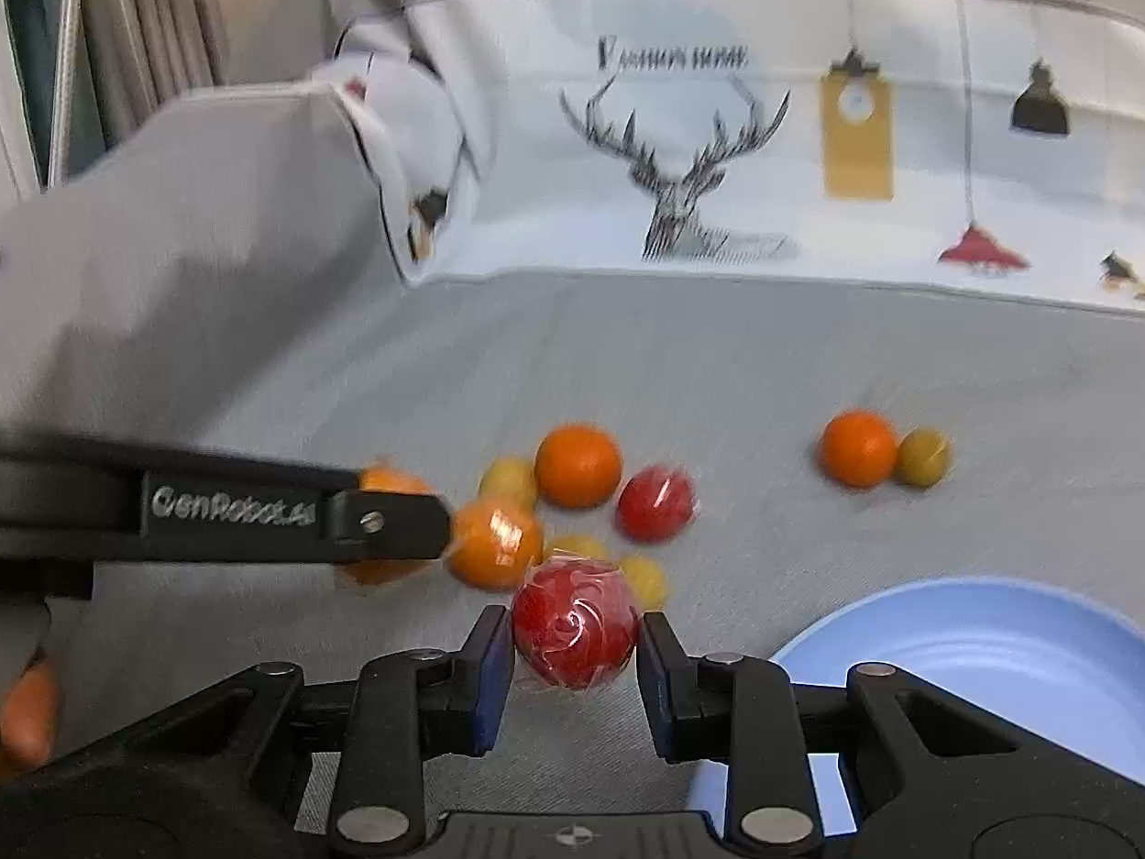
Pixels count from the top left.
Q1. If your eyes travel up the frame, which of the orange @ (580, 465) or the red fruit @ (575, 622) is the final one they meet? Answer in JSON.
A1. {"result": "the orange"}

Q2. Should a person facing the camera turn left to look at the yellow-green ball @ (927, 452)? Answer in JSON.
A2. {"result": "yes"}

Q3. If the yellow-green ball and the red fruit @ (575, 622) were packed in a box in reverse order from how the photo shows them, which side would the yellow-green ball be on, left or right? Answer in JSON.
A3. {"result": "left"}

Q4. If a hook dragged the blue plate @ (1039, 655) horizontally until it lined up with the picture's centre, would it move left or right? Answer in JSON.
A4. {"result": "left"}

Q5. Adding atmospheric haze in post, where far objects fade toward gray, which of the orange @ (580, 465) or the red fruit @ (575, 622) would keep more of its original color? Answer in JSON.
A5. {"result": "the red fruit"}

